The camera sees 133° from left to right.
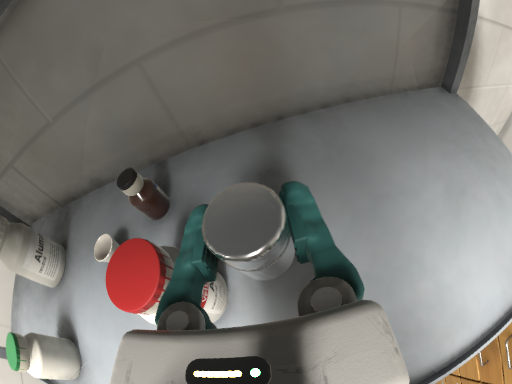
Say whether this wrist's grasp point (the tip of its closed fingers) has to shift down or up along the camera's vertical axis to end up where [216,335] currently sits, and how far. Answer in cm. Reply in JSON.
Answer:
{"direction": "down", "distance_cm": 2.3}

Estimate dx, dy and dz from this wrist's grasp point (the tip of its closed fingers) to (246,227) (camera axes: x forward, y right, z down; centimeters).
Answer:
(-3.1, -0.1, 0.4)

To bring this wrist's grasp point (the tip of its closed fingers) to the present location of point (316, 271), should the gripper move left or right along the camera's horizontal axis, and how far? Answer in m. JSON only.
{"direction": "right", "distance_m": 0.025}

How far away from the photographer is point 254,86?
312 millimetres

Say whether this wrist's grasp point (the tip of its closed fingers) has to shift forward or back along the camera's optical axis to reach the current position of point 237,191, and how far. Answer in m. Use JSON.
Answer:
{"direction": "back", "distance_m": 0.021}

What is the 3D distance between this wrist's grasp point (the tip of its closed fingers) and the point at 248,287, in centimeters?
13.4

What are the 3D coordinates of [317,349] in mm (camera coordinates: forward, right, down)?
(35, 12, 31)

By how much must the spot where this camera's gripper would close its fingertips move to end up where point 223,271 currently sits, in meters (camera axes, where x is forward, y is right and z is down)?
(0.114, -0.033, 0.079)

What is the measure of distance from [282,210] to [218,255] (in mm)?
33

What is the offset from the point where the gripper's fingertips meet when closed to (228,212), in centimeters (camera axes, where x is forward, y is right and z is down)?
(-2.5, -0.9, -0.2)

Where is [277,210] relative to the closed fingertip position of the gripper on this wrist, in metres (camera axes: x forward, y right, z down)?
(-0.031, 0.012, -0.003)

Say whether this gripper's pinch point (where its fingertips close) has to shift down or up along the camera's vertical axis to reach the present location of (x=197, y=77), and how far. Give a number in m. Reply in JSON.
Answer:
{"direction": "up", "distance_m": 0.175}

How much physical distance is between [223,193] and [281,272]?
0.057m

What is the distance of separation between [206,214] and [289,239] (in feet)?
0.133

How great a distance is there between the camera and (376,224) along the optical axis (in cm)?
22.2

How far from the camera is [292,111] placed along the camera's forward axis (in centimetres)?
36.5

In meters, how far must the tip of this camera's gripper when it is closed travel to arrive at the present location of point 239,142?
0.236

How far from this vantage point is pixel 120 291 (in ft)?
0.411

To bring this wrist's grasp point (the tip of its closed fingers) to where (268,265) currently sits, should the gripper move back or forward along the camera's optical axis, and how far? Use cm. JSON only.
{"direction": "back", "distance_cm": 2.6}

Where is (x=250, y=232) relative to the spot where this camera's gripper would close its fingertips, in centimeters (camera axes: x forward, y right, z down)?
(-3.3, 0.1, 0.6)
